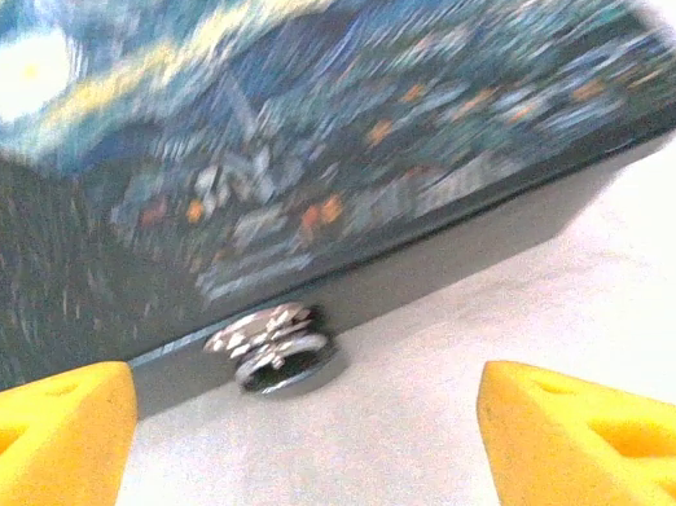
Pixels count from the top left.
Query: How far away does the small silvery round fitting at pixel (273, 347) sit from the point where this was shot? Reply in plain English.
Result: The camera depth at the small silvery round fitting at pixel (273, 347) is 131 mm.
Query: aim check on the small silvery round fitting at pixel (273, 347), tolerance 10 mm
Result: No.
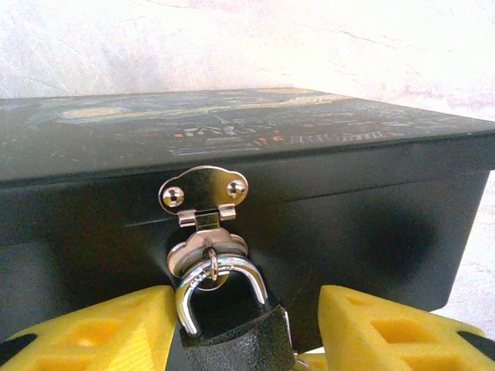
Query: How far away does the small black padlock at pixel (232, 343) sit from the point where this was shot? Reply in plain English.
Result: The camera depth at the small black padlock at pixel (232, 343) is 83 mm.
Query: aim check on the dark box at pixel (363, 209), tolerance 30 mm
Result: No.
